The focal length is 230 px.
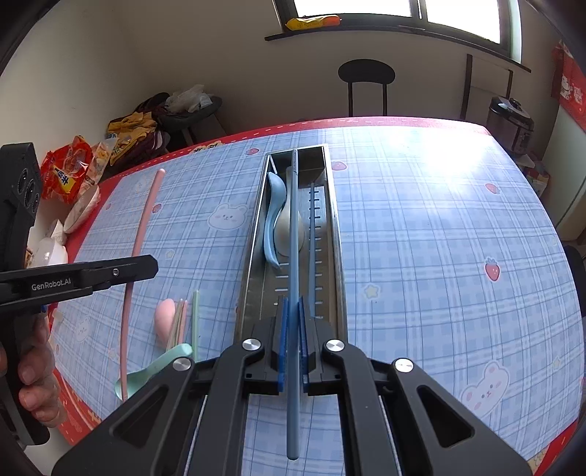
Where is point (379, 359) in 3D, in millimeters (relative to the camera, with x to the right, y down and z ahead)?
(83, 109, 181)

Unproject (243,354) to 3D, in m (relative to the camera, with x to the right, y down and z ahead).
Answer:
(-0.018, 0.041, 0.075)

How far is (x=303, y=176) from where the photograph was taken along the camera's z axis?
34.2 cm

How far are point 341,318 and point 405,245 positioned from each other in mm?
130

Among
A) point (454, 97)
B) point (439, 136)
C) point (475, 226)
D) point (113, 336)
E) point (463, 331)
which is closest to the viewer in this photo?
point (463, 331)

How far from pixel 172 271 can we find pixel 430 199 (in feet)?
1.264

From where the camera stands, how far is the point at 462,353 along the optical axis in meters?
0.157

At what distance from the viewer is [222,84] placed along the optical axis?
3.084 feet

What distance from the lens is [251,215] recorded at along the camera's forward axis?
1.056 ft

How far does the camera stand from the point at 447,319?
18.2cm

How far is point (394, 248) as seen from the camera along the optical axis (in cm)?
24.3

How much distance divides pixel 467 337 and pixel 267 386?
0.218 meters

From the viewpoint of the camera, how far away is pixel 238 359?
72 mm

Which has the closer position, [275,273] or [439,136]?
[275,273]

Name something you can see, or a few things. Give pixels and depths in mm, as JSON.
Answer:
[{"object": "blue chopstick", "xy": [293, 278], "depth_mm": 138}, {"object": "metal tray", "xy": [325, 256], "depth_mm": 251}, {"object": "table", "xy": [440, 256], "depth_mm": 222}]

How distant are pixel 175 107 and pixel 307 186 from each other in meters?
0.960

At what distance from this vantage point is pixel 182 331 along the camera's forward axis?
225mm

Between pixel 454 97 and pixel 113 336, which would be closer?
pixel 113 336
